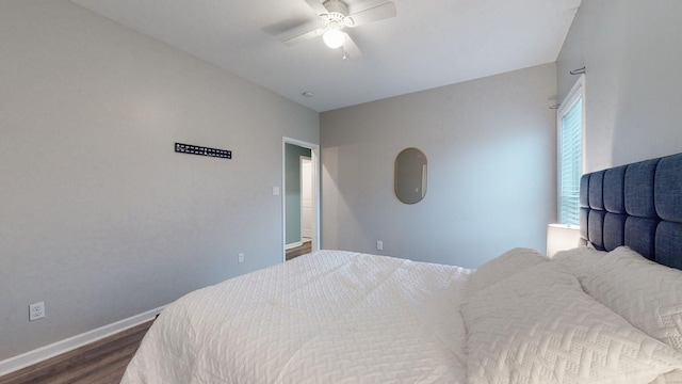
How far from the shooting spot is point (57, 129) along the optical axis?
1.92m

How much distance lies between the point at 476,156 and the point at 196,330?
10.8 feet

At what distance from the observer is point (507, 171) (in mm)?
3117

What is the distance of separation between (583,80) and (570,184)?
102 centimetres

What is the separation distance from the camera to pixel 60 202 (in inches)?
76.4

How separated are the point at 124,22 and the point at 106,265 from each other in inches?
78.9

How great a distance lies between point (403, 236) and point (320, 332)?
2.92 meters

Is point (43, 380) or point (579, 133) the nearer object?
point (43, 380)

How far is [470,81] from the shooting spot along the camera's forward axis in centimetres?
330

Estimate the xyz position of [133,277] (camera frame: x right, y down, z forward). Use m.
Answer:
(-1.81, 0.75, 2.34)

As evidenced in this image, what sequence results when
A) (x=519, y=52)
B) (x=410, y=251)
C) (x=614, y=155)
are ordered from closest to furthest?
(x=614, y=155) → (x=519, y=52) → (x=410, y=251)

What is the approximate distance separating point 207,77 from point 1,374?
2783 millimetres

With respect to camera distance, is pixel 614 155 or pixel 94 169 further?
pixel 94 169

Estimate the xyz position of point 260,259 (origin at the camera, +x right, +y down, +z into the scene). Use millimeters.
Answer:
(-1062, 893, 3531)

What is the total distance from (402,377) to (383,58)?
9.12ft

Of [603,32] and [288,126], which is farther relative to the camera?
[288,126]

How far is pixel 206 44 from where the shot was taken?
2.55 meters

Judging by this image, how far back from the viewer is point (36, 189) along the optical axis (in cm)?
184

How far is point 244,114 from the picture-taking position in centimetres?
332

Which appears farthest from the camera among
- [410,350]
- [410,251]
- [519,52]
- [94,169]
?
[410,251]

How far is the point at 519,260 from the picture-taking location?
4.39 ft

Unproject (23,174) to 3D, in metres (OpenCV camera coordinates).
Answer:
(-2.12, -0.12, 1.79)

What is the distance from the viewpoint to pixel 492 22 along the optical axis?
2.22 m
